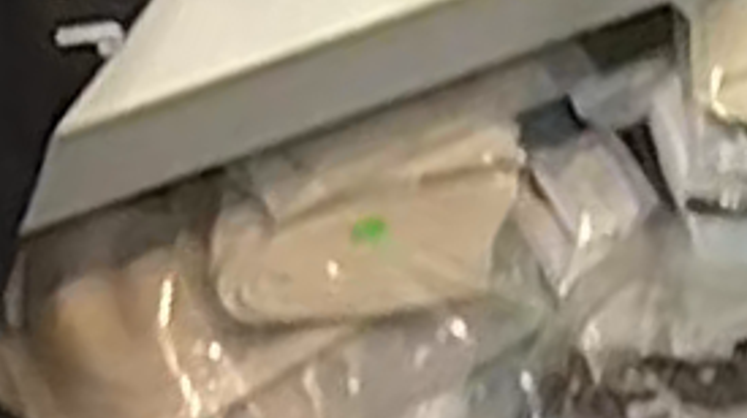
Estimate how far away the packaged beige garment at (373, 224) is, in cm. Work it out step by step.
Endpoints: (210, 274), (519, 191)
Physical span ≈ 20.0 cm
Span in pixels = √((519 - 210)² + (274 - 191)²) = 320 px
Focal length ≈ 1760 px
Depth = focal length × physical span / span in pixels = 1760 × 20.0 / 320 = 110.0 cm
